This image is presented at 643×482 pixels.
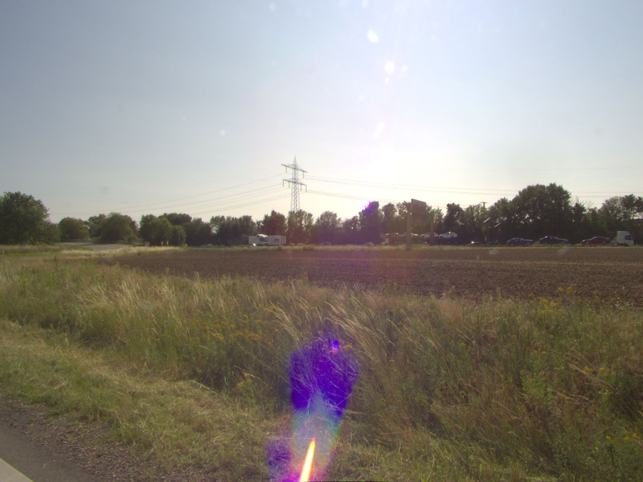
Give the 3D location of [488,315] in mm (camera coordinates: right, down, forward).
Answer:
(2429, 1046, 5551)

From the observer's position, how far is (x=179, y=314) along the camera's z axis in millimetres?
6784

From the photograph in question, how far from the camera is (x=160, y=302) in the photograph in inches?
322

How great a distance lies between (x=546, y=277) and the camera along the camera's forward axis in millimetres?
12557

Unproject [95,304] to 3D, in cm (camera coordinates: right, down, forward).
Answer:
(-521, 142, 948)

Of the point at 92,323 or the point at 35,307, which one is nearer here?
the point at 92,323

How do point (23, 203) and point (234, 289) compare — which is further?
point (23, 203)

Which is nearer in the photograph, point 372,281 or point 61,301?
point 61,301

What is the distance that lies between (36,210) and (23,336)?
8635 centimetres

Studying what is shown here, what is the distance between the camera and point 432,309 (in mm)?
6408

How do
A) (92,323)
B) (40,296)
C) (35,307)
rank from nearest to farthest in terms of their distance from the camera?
(92,323)
(35,307)
(40,296)

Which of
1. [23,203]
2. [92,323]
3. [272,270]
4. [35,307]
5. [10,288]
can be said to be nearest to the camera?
[92,323]

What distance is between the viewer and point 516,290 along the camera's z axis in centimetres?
974

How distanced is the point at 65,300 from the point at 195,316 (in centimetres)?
470

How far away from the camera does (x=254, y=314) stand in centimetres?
714

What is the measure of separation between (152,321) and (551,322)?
6449 mm

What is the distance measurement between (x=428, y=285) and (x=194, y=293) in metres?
6.30

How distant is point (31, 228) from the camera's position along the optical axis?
8033 centimetres

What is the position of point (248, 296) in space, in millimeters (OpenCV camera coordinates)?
(-1405, 1036, 7735)

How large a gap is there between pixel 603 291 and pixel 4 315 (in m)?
14.6

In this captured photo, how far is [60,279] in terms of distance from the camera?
12.3 meters

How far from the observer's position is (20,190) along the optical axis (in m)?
79.0

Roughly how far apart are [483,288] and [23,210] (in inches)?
3525
